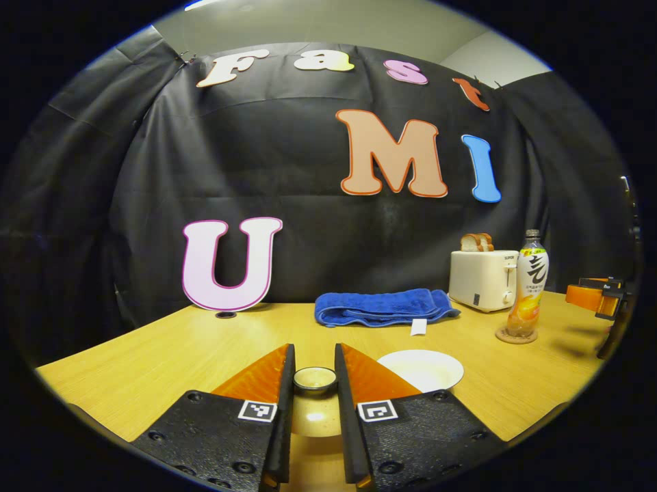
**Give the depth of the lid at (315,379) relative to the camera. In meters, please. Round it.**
about 0.10 meters

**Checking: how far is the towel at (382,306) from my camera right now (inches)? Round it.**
about 19 inches

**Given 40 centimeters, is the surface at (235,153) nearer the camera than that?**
no

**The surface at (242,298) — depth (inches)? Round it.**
about 21 inches

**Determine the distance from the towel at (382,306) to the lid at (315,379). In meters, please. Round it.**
about 0.42 meters

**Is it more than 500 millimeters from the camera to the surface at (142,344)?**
no

